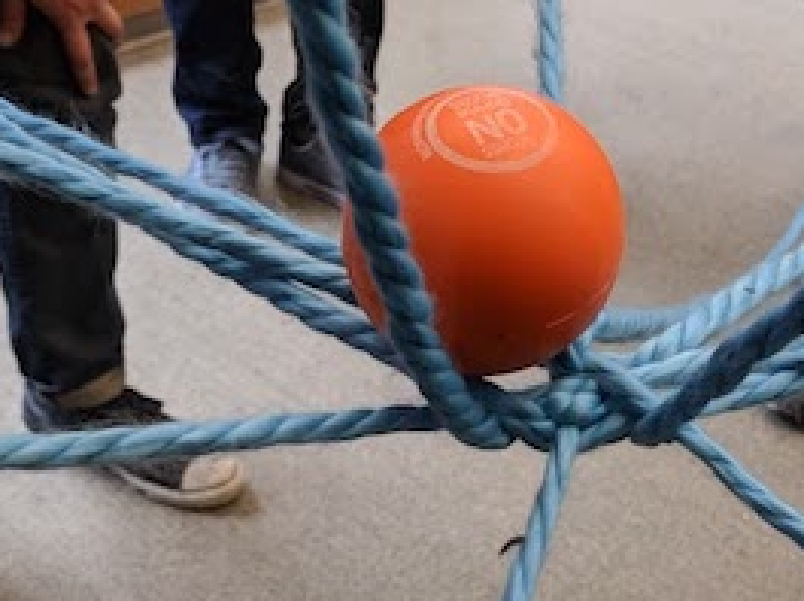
what is distance of the orange ball to the camera
Tell me briefly.
2.9 ft, roughly.

what is distance of the black sneaker seen at (153,471) to the camera
Tell me briefly.
6.3 ft, roughly.

what is distance of the point at (210,396) to the camera
Tell me briefly.
6.8 ft, roughly.

what is distance of the point at (747,587) to the camera
Tell me briefly.
6.3 ft, roughly.

what is distance of the point at (192,350) to the camera
Tell me briefly.
7.0 ft, roughly.

